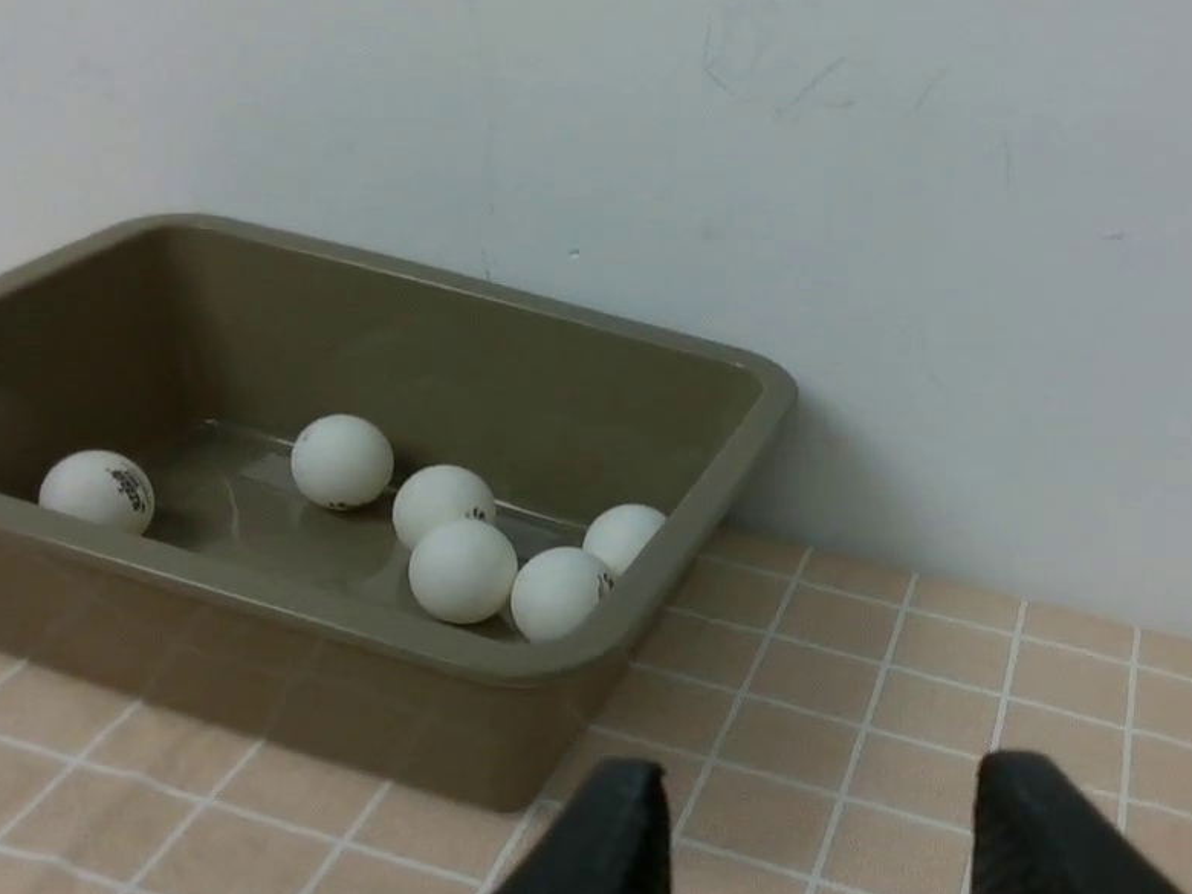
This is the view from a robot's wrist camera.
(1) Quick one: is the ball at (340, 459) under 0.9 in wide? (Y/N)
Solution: N
